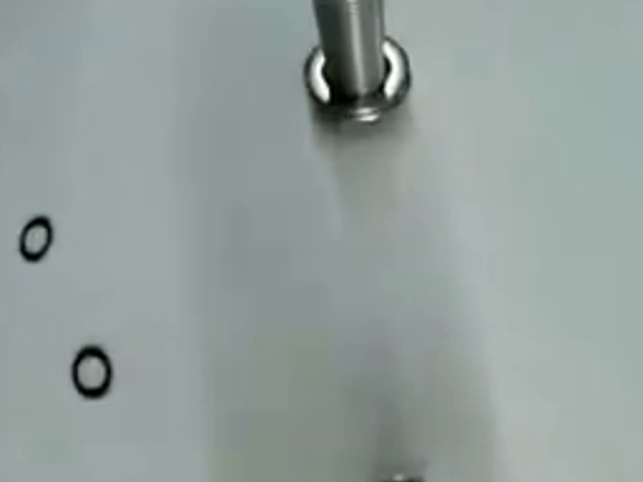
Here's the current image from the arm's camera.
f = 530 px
(1) How far off is pixel (553, 136) from whoever took this picture? [cm] Leave out the unit.
Solution: 17.6
(2) How far off is pixel (174, 199) from whoever took this picture? [cm] Leave out the unit.
Solution: 18.8
(3) How far off is pixel (558, 415) from whoever took this picture? [cm] Leave out the unit.
Solution: 14.8
(4) How far off is pixel (634, 335) from whoever took this picture? [cm] Leave out the unit.
Solution: 15.2
